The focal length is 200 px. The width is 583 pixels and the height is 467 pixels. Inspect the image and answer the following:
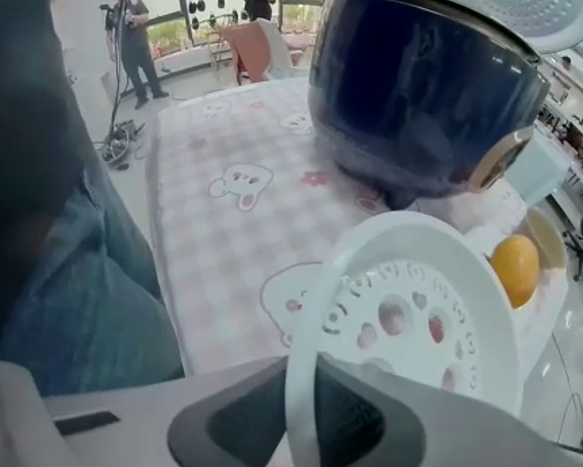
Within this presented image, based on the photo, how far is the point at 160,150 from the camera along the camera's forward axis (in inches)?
13.36

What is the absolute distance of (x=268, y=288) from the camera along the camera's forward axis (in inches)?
7.84

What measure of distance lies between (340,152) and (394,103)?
0.088 m

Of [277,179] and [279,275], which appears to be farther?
[277,179]

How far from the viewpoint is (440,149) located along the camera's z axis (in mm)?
154

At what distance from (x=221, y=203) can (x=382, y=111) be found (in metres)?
0.210

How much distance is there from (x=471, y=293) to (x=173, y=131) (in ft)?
1.731

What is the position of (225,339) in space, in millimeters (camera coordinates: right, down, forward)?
(-64, 97, 172)

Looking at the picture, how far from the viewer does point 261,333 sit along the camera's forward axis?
0.574 ft

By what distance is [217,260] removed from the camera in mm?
217

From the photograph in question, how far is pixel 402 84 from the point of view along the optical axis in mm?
134

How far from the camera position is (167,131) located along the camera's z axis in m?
0.377

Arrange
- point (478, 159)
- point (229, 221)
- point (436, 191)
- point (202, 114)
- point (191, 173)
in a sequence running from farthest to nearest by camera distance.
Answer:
point (202, 114) → point (191, 173) → point (229, 221) → point (436, 191) → point (478, 159)

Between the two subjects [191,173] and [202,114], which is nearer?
[191,173]

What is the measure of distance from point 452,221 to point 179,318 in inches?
14.61

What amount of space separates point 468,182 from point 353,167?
0.132m

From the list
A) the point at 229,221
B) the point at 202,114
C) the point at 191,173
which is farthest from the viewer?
the point at 202,114

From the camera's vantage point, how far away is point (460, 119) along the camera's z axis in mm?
130

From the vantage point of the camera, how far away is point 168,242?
23.1 centimetres

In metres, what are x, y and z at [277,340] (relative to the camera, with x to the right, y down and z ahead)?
(-0.014, 0.098, 0.171)

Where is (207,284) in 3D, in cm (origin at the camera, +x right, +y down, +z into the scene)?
(-8.9, 5.2, 20.2)

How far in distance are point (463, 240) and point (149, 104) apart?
3.361 m

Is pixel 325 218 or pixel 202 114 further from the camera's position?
pixel 202 114
